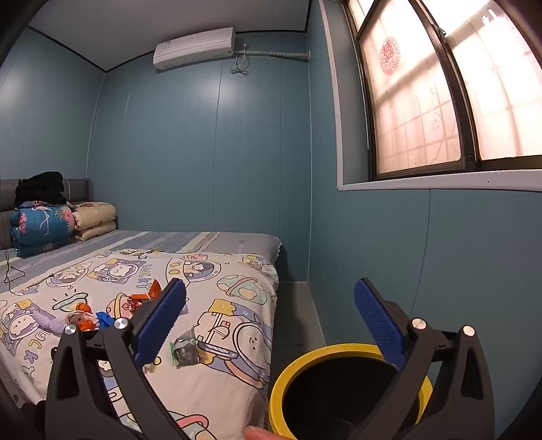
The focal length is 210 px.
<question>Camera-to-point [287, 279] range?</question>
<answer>~1.89 meters</answer>
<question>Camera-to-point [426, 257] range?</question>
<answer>~0.31 meters</answer>
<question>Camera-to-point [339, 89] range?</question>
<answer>~0.90 meters</answer>
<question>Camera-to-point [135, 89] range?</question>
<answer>~1.70 meters</answer>
